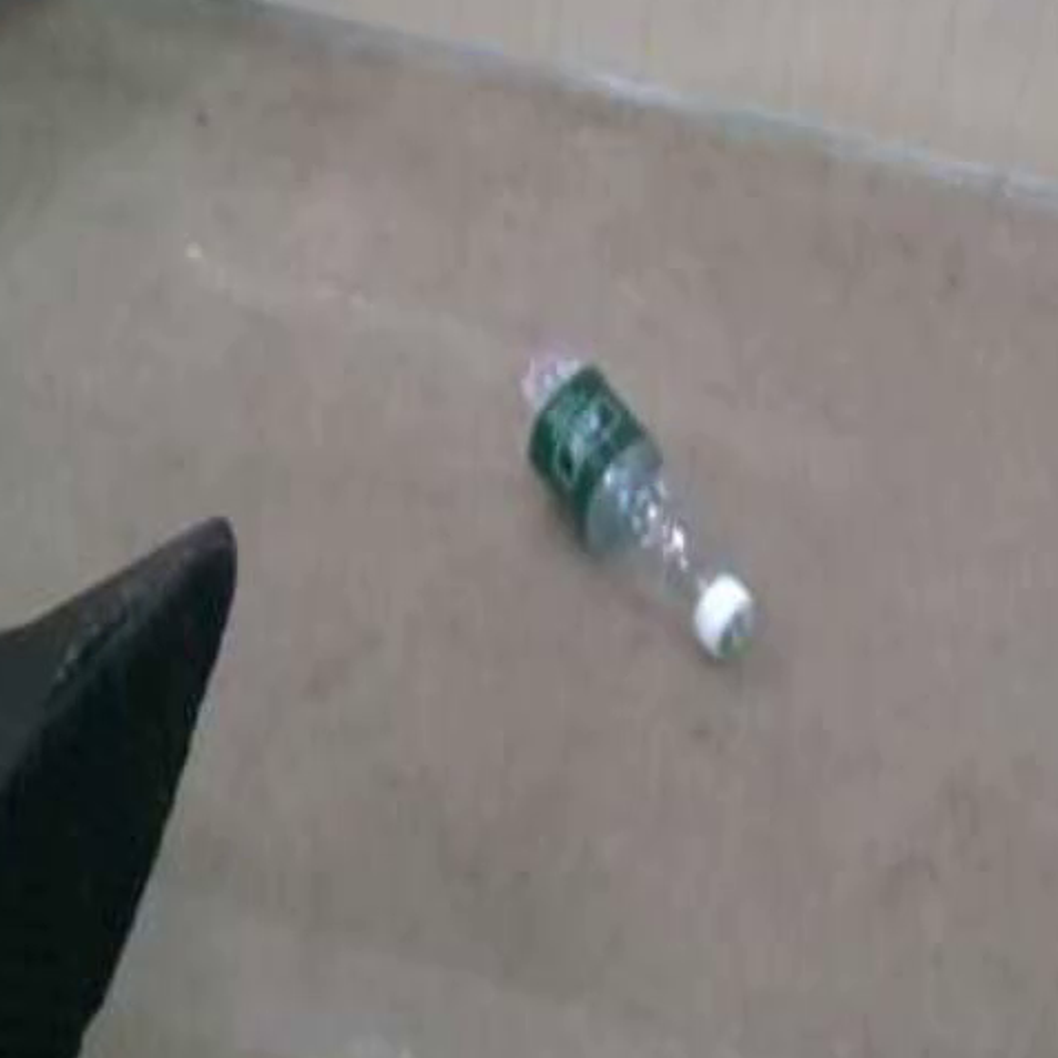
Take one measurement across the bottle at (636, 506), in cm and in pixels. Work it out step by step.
Actual size: about 5.3 cm
Endpoints: (582, 541), (668, 486)
Size in the image = sqrt((668 - 582)^2 + (541 - 486)^2) = 102 px
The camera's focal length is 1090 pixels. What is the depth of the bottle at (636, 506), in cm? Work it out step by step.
Depth = focal length * actual size / size in the image = 1090 * 5.3 / 102 = 56.6 cm
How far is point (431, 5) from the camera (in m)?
1.155
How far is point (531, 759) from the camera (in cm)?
50.9
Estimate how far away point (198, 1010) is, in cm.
40.7
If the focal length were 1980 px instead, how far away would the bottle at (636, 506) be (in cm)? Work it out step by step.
Depth = focal length * actual size / size in the image = 1980 * 5.3 / 102 = 102.9 cm
